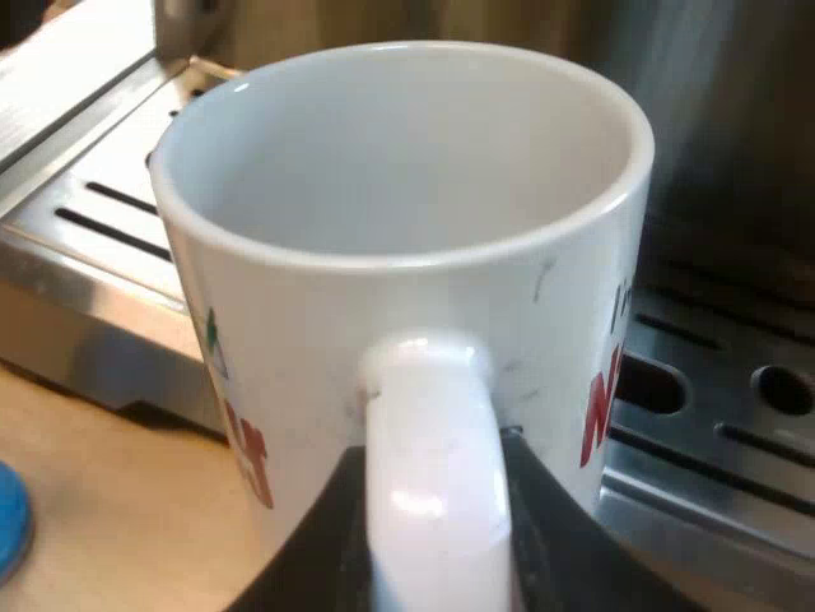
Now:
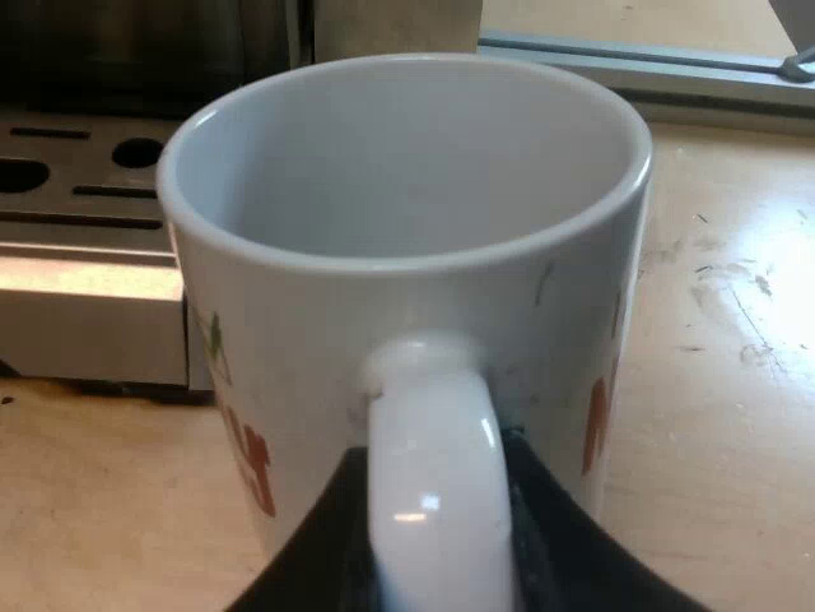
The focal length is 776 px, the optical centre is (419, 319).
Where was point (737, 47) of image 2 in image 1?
out of view
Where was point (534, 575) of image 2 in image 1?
on the gripper
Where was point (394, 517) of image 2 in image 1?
moved
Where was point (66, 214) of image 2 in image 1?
[748, 478]
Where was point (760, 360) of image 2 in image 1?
out of view
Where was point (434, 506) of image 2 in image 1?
moved
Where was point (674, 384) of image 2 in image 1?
out of view
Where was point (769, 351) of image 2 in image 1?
out of view
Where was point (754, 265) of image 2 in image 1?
out of view
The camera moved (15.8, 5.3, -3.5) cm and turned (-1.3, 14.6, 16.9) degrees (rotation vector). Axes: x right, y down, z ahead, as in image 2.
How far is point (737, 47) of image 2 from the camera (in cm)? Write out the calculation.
Same point in image 1: out of view, so can't triangulate
Estimated depth: about 49.9 cm
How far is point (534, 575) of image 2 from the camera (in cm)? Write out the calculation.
Same point in image 1: it moves with the camera, so can't triangulate
Estimated depth: about 7.8 cm
